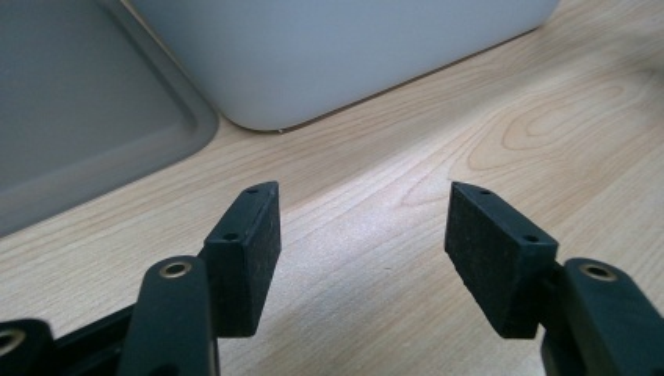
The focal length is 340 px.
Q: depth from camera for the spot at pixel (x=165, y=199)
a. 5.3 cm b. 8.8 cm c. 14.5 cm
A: c
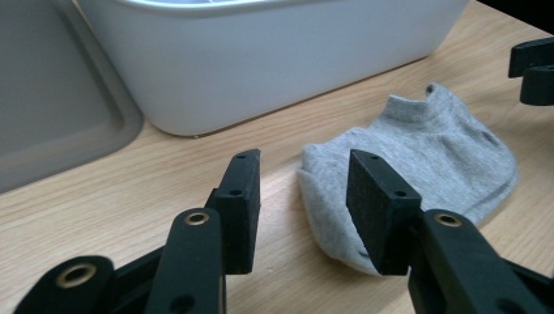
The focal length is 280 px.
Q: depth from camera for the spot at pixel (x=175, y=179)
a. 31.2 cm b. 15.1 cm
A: b
